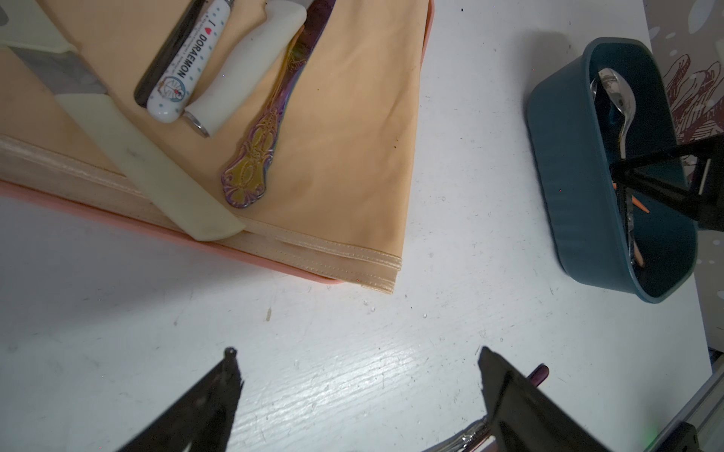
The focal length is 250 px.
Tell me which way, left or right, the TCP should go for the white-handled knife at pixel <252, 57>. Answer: left
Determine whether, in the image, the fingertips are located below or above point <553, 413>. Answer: above
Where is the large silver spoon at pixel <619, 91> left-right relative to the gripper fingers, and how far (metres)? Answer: right by 0.285 metres
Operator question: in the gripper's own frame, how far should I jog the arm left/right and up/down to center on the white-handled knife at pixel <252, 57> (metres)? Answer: left by 0.067 metres; up by 0.102 metres
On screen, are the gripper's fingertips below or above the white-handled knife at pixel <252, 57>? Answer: below
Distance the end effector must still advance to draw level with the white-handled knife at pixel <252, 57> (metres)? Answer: roughly 0.122 metres
